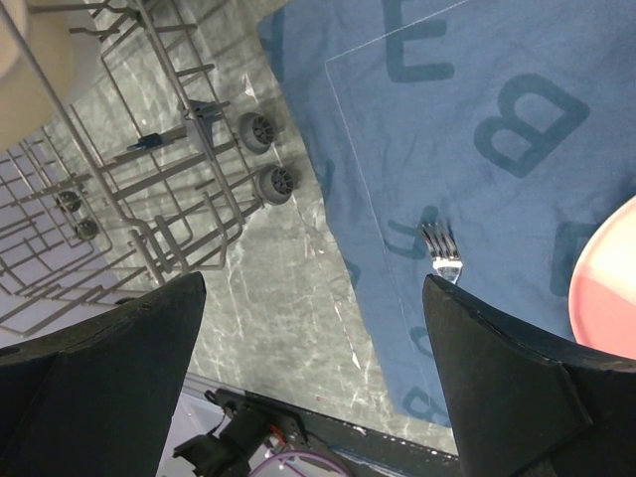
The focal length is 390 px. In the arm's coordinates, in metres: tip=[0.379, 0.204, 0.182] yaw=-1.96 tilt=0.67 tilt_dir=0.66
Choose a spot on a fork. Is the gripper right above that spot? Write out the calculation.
Fork: at (442, 247)
Where the gripper would land: (455, 159)
Gap right in the picture ≈ 0.002 m
Gap up in the picture ≈ -0.071 m
Picture right, in the arm's axes = (cos(yaw), sin(yaw)) = (cos(-1.96), sin(-1.96)) = (-0.379, -0.925)
Picture up, in the arm's axes = (-sin(yaw), cos(yaw)) = (0.925, -0.379)
Move = gap right * picture right + gap up * picture up = 0.002 * (-0.379, -0.925) + (-0.071) * (0.925, -0.379) = (-0.066, 0.025) m
New position = tip + move = (0.379, 0.204) + (-0.066, 0.025) = (0.313, 0.229) m
Length of the move = sqrt((-0.066)^2 + 0.025^2) = 0.071 m
Lined up (within 0.02 m)? 0.071 >= 0.02, so no
